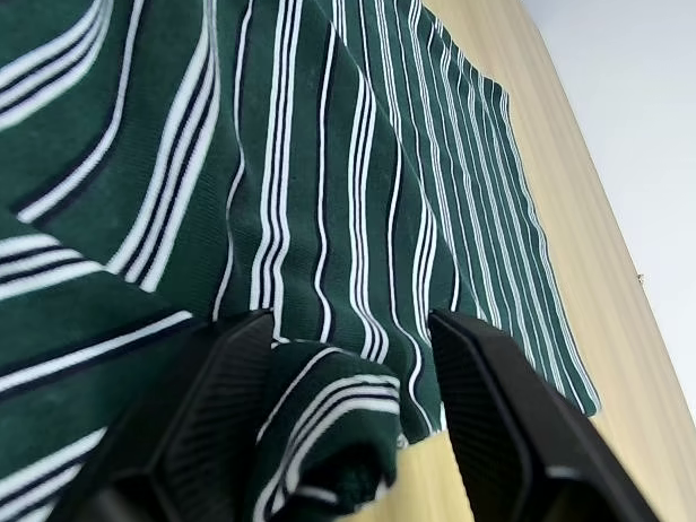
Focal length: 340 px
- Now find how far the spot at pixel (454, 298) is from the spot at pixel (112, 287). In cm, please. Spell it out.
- fifteen centimetres
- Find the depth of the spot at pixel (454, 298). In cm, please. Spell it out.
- eighteen centimetres
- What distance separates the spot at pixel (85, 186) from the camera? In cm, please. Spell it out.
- nine centimetres
